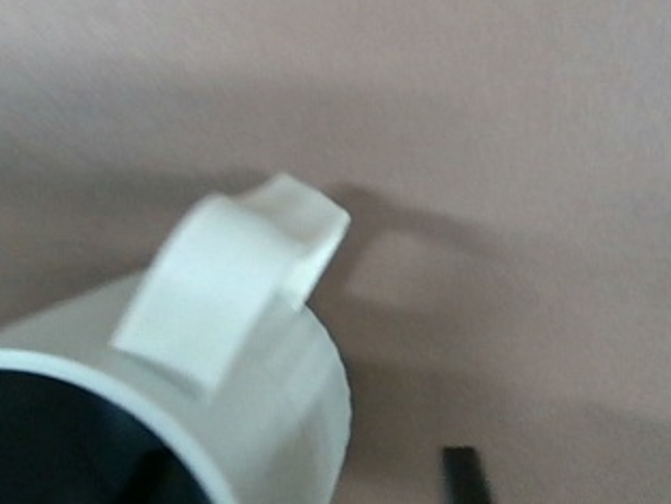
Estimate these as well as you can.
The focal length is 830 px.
**Question:** Between the cup at pixel (212, 406) and point (201, 182), how far is it (centimetres)? Number only.
**Answer:** 9.0

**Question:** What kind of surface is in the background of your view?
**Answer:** It is a plain, brownish-pink surface with soft shadows on it.

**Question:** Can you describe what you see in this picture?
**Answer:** A white mug with a dark interior and an angular handle is partly in view at the lower left, with a small dark object at the bottom edge and a plain brownish-pink surface behind.

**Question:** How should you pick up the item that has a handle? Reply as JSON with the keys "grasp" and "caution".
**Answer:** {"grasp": "close the gripper around the handle or pinch the rim", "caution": "grip gently and keep it level in case there is something inside"}

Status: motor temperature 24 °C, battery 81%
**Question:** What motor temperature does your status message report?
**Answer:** The motor temperature is 24 °C.

**Question:** Please report the distance between the lens and the cup at pixel (212, 406). Give it in centimetres. Number only.
**Answer:** 13.7

**Question:** Checking: how far is point (201, 182) from my camera right now (centimetres)? Number only.
**Answer:** 21.4

